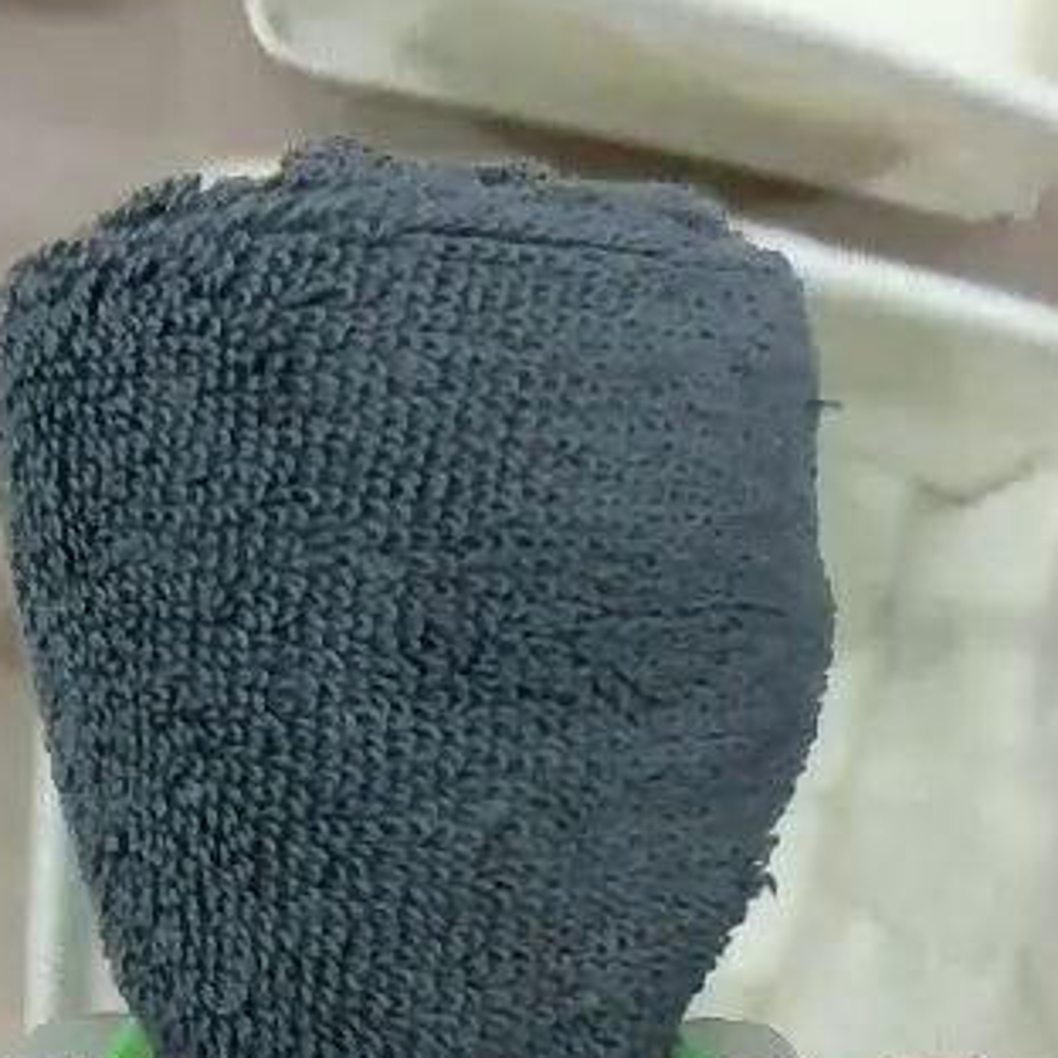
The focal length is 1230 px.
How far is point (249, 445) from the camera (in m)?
0.082
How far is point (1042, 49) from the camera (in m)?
0.273
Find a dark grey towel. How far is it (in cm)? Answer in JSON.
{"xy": [412, 466], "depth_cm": 8.2}
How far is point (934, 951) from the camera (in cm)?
29.0
